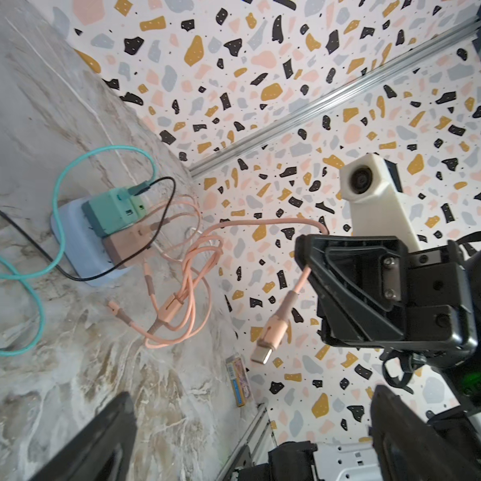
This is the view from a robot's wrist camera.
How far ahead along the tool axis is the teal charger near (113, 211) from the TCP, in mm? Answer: 225 millimeters
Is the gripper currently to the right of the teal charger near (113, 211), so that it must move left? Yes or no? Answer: yes
